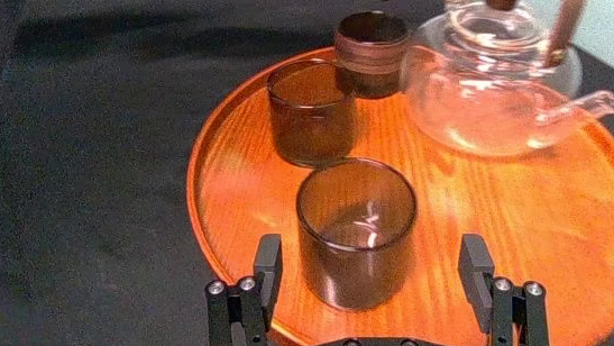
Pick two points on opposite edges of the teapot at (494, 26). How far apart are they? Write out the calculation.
True size: about 13.3 cm
Edge pixels: (409, 43), (580, 10)
Apparent size = sqrt((580 - 409)^2 + (43 - 10)^2) = 174 px
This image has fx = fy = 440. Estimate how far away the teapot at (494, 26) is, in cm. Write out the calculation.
Depth = focal length * true size / apparent size = 440 * 13.3 / 174 = 33.6 cm
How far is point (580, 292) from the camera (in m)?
0.259
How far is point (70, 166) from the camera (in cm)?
33.9
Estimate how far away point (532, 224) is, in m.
0.301
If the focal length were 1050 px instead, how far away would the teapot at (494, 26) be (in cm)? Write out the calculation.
Depth = focal length * true size / apparent size = 1050 * 13.3 / 174 = 80.3 cm
